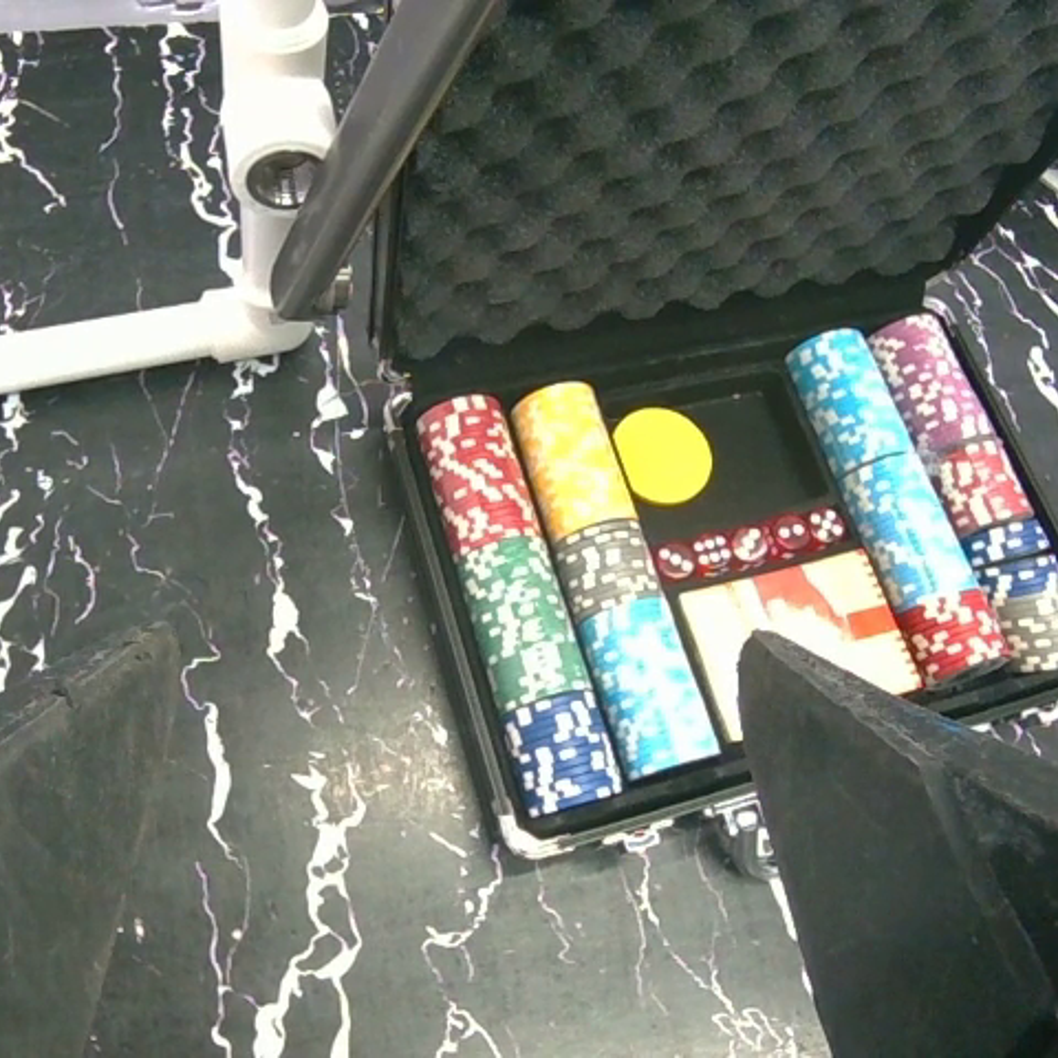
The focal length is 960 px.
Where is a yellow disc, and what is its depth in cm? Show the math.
Location: (662, 446)
Edges: (648, 408), (683, 501)
Apparent size = sqrt((683 - 648)^2 + (501 - 408)^2) = 99 px
Physical size ≈ 4.9 cm
Distance from the camera = focal length * physical size / apparent size = 960 * 4.9 / 99 = 47.5 cm
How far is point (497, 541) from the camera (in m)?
0.391
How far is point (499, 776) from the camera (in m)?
0.370
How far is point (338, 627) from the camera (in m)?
0.417
